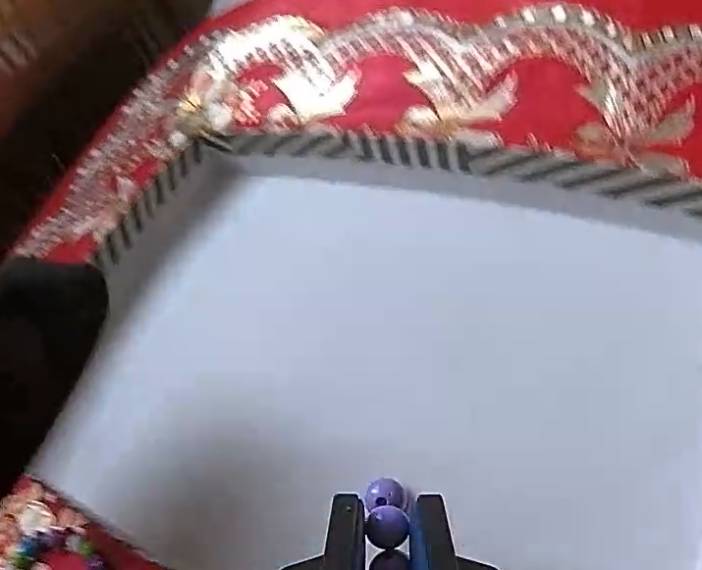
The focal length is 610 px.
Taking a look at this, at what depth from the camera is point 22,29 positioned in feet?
1.731

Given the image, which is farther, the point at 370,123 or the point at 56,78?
the point at 56,78

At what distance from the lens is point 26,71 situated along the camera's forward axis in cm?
54.6

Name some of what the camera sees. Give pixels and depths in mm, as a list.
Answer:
- stand (21,373): 206 mm

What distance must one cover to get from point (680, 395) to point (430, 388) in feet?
0.338

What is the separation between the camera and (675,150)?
0.967 ft

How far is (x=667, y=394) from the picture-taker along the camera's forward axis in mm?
211

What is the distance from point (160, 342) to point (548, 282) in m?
0.199

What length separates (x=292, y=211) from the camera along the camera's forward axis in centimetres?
34.6

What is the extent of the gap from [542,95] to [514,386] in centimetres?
19.0

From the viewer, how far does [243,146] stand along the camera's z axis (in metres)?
0.363

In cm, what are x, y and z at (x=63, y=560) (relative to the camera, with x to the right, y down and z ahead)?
(-14.2, 12.9, 24.8)

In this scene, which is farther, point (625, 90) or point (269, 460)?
point (625, 90)

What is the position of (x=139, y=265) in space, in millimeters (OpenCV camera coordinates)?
(-126, -14, 348)

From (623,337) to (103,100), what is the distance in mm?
622

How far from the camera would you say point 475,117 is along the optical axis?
1.155ft

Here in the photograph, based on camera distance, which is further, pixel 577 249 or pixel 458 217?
pixel 458 217

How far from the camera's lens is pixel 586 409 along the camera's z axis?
8.61 inches
